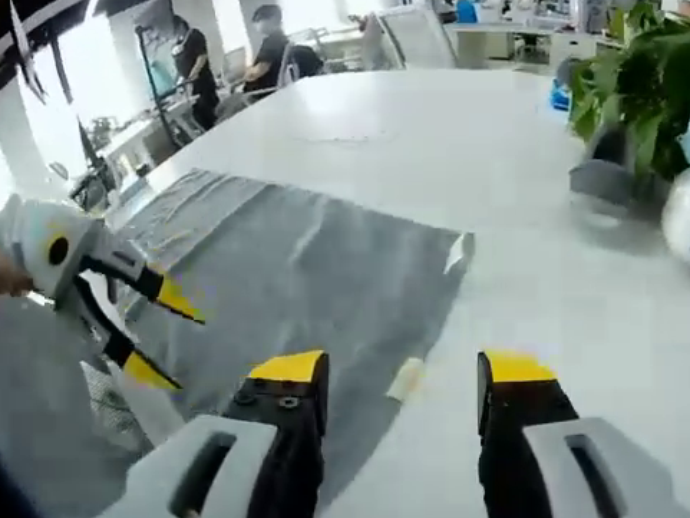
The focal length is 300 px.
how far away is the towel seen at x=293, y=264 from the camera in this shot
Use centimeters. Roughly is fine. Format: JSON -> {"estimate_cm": 36}
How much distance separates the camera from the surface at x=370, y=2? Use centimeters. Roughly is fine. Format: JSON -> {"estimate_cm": 477}
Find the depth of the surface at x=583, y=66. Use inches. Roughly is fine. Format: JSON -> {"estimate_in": 13}
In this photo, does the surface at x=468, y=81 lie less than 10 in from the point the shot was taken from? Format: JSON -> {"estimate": false}
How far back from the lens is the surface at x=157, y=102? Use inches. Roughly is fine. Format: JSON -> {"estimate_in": 63}
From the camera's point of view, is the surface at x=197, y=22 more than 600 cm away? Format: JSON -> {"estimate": false}
